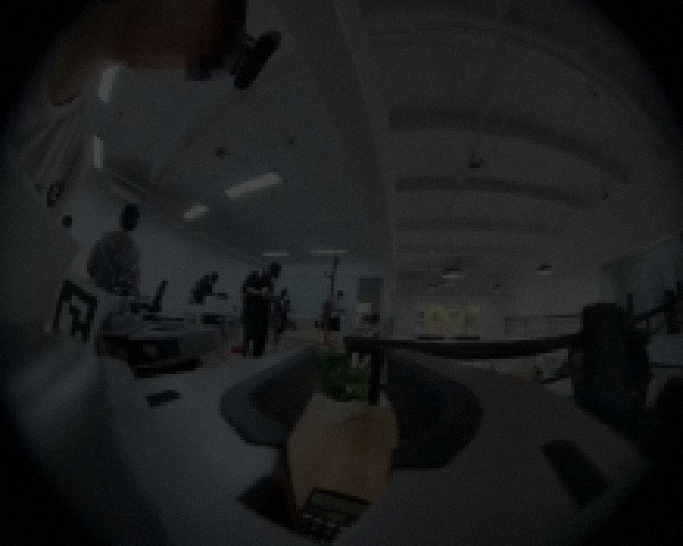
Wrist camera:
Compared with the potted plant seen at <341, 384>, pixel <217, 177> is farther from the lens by 2.44 metres.
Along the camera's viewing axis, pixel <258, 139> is 2.14 metres out.
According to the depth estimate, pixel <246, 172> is 2.90 metres from the camera.
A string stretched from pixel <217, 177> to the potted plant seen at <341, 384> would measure 4.65 metres.
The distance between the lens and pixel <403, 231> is 4.54 metres.
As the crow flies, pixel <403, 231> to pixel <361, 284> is 2.41 metres.
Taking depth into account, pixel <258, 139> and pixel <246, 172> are 1.00 metres apart.
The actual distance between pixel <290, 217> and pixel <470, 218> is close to 5.37 metres.
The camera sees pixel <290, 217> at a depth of 4.78 metres.
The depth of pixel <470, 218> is 3.78 metres.
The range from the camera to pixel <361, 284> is 5.87 metres.
